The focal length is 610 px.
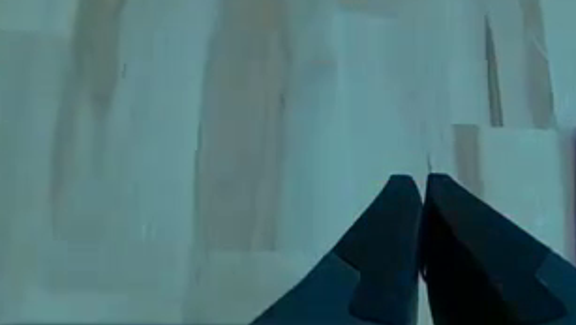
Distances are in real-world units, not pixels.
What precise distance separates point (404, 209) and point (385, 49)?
0.145 meters

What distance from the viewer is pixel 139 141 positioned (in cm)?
20.4

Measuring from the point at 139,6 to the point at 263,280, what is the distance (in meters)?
0.103

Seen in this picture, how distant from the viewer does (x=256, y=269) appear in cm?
19.8

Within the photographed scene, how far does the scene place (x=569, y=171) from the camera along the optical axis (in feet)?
0.716

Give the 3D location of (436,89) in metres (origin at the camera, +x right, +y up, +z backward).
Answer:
(0.056, 0.027, -0.221)

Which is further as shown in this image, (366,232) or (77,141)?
(77,141)

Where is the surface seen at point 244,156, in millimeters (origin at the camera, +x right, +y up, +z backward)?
(-14, 2, -206)

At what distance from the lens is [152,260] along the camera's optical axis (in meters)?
0.196

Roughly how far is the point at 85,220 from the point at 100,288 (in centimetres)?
2.1

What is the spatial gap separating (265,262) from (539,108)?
0.118 meters

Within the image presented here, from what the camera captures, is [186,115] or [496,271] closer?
[496,271]

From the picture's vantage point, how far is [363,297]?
6.4cm

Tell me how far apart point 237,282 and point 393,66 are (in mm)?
94

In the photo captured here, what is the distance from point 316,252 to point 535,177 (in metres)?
0.086

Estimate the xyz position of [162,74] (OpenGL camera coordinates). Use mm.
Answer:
(-42, 30, -211)

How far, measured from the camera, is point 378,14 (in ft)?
0.739

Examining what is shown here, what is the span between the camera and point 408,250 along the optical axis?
0.244 feet

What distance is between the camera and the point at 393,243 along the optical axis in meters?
0.076

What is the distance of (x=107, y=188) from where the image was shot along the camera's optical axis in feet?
0.654
